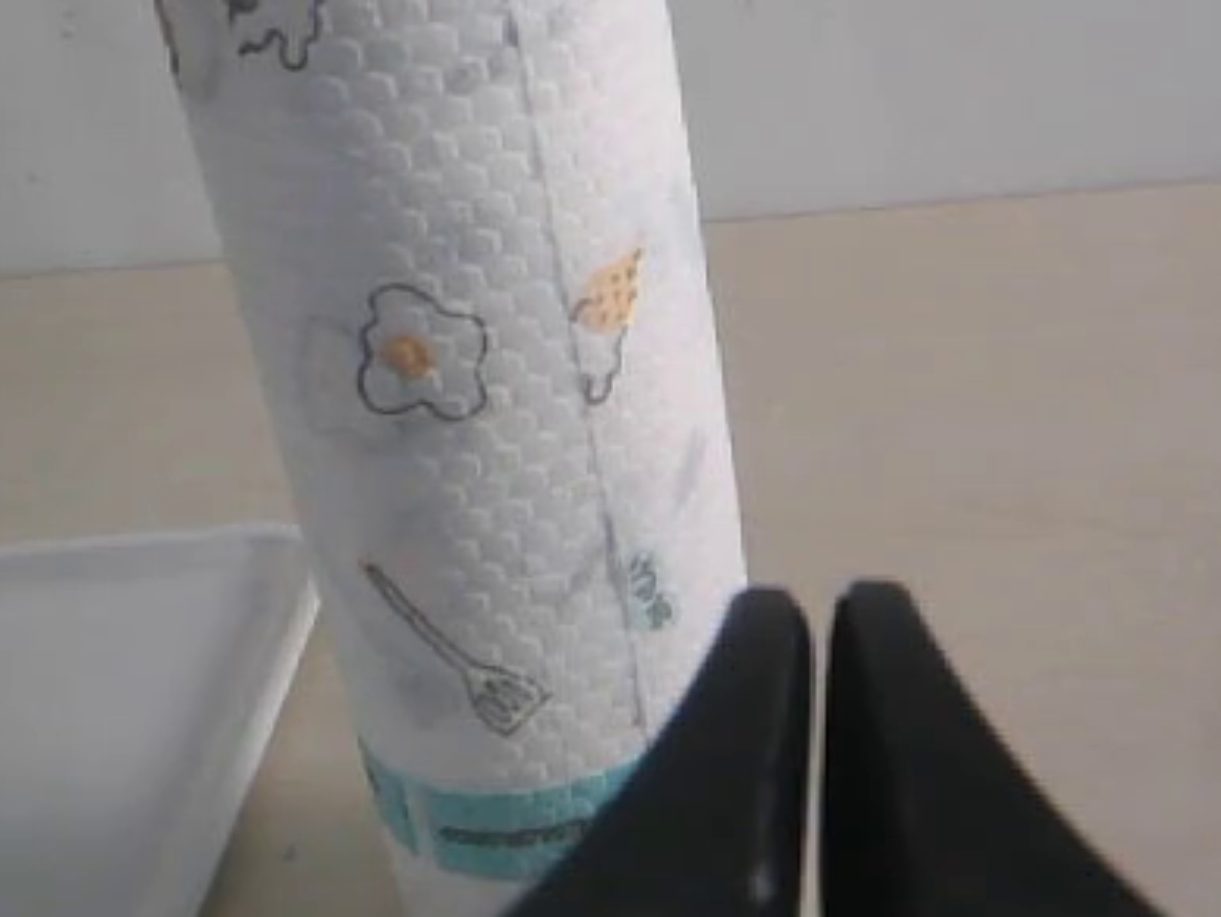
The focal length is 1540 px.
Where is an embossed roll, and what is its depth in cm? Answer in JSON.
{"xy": [412, 4], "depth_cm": 22.2}
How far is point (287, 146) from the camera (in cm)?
23.2
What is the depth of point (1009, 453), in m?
0.52
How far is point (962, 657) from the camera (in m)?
0.43
